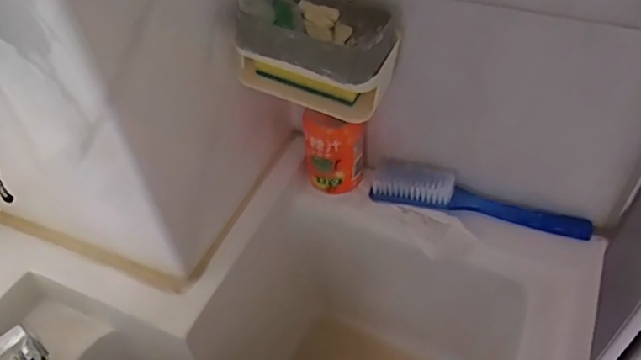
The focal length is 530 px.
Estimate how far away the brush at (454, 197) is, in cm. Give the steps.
Opposite edges: (372, 179), (590, 221)
Actual size across the line of sight ≈ 23.5 cm
Apparent size = √((590 − 372)² + (221 − 179)²) = 222 px
Distance = focal length × actual size ÷ apparent size = 530 × 23.5 ÷ 222 = 56.1 cm
